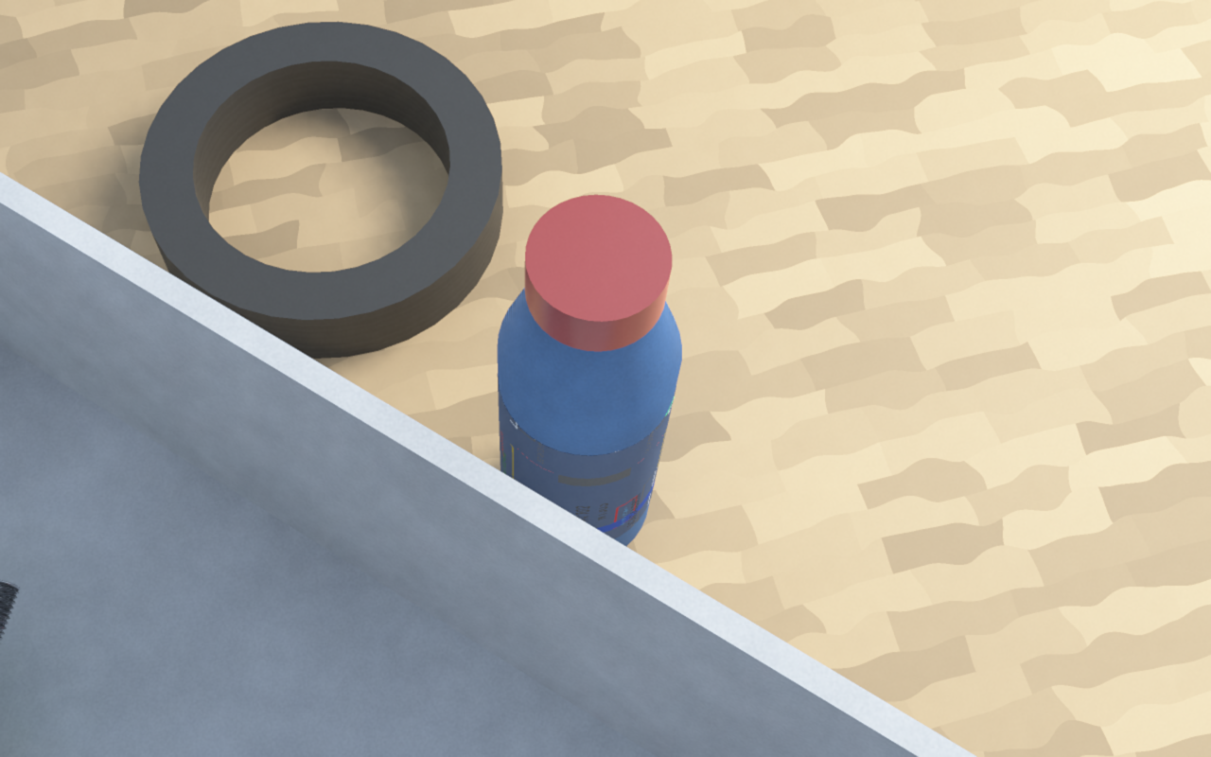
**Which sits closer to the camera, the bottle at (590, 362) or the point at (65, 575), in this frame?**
bottle at (590, 362)

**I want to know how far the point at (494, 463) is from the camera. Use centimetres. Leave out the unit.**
40.7

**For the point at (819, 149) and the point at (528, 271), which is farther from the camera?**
point at (819, 149)

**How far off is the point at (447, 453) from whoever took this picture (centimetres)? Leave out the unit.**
27.8

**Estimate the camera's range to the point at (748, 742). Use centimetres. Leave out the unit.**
31.0

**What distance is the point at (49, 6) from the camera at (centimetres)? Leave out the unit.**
47.1

